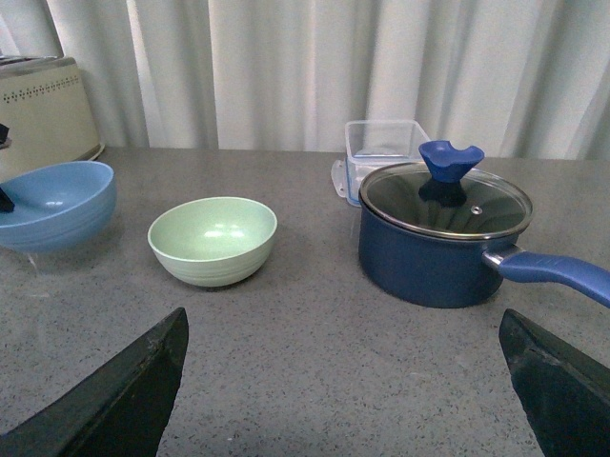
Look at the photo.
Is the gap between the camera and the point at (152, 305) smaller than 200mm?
No

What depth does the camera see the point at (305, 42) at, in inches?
26.7

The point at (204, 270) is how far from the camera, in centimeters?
35.9

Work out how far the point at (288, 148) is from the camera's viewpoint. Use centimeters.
79.6

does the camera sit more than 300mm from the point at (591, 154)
Yes

